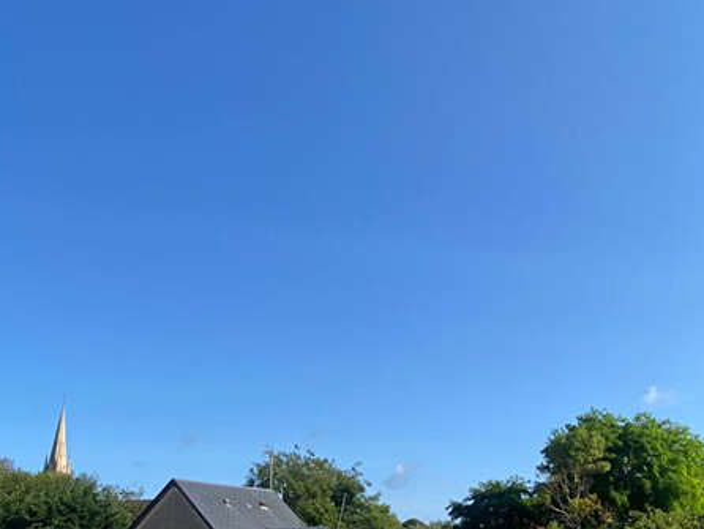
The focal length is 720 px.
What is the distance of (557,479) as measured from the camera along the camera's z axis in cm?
4015

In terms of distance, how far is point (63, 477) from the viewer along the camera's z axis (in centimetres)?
4835

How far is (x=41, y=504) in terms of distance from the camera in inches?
1630

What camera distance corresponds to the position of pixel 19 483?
5045cm

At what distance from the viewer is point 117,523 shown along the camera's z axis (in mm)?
41726
